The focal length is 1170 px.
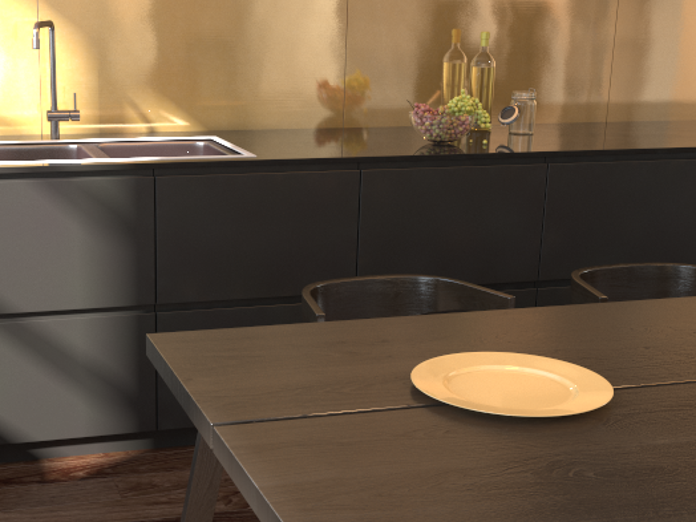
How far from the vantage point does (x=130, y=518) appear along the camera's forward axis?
10.1 feet

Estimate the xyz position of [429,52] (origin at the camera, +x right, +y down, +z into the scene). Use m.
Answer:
(0.29, -0.75, 4.32)

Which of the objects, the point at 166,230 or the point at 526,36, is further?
the point at 526,36

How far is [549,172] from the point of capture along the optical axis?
3.79 meters

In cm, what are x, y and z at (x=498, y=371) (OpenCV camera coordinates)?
(28, 21, 225)

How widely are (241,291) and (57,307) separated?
1.80 ft

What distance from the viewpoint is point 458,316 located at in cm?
262

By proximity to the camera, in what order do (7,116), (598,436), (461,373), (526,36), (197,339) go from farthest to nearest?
(526,36) > (7,116) > (197,339) > (461,373) > (598,436)

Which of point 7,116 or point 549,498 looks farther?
point 7,116

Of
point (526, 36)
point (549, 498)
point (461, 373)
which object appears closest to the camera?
point (549, 498)

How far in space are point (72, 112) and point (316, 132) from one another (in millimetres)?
857

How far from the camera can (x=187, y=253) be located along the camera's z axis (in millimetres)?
3419

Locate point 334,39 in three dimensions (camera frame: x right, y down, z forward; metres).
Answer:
(-0.05, -0.77, 4.17)

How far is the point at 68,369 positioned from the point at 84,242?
1.25 ft

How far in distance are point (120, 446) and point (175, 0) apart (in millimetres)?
1504

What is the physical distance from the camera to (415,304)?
303 cm

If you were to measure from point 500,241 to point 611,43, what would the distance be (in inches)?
47.4

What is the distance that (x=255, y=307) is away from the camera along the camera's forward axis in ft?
11.6

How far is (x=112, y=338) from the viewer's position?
3.39 metres

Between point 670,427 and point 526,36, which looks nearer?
point 670,427

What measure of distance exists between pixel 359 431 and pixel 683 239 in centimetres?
240

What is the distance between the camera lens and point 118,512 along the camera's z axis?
311 centimetres

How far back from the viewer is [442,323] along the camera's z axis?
2564 millimetres
